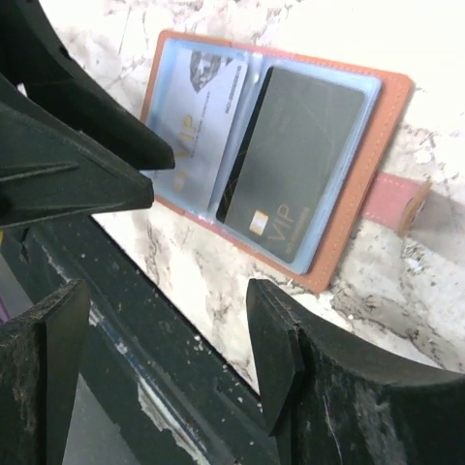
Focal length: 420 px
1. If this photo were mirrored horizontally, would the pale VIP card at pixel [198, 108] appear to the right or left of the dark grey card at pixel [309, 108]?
right
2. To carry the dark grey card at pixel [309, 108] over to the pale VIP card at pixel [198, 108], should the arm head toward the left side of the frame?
yes
